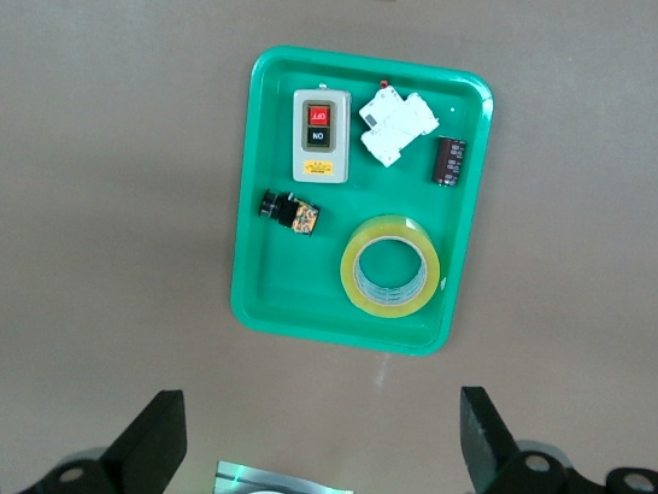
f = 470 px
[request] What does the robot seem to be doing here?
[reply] Probably sorting or picking up small items
[request] How far does the hand need to go straight ahead to be even with the green tray @ column 291, row 288 in metres?
[reply] 0.416 m
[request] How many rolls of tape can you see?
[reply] Just one
[request] Does the green tray @ column 291, row 288 lie left or right of the jaws?
[reply] left
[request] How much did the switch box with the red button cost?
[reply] Can't tell from the photo
